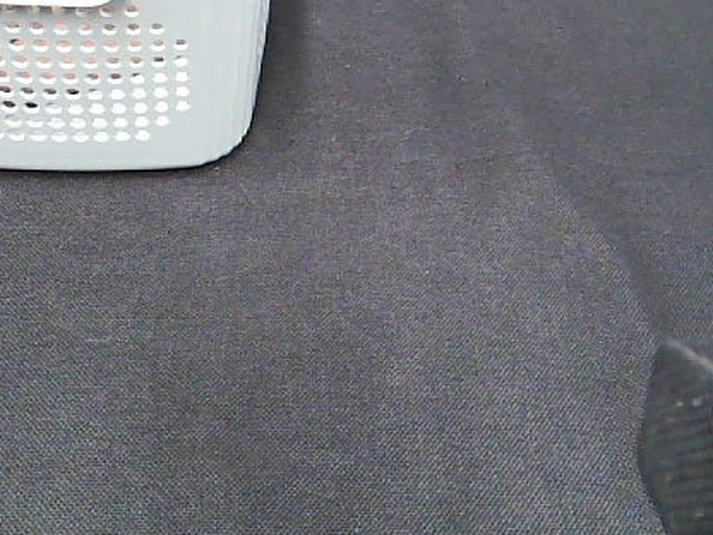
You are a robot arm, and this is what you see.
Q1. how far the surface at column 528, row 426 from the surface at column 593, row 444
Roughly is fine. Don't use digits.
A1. three centimetres

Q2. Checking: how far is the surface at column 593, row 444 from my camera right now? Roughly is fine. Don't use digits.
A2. thirty-seven centimetres

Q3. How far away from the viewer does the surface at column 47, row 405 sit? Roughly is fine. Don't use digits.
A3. thirty-five centimetres

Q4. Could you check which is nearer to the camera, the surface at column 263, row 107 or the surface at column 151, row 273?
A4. the surface at column 151, row 273

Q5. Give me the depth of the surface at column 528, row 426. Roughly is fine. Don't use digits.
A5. thirty-seven centimetres

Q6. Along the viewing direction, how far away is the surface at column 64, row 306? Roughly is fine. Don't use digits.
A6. thirty-seven centimetres

